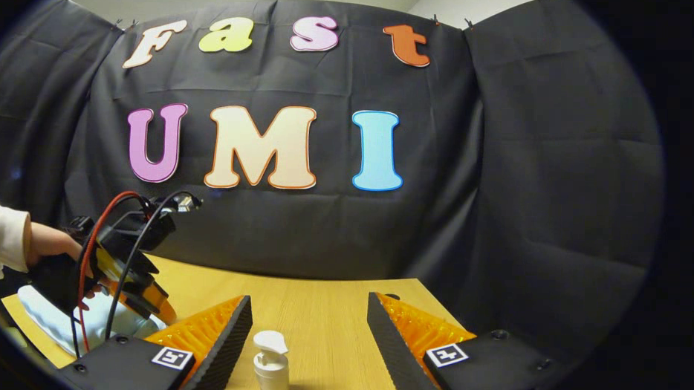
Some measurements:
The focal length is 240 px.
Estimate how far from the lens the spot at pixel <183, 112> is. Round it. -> 63 cm
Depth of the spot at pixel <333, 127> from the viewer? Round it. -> 76 cm
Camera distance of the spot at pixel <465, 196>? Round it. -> 86 cm
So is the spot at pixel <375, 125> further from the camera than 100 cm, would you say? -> no
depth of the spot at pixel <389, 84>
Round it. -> 80 cm
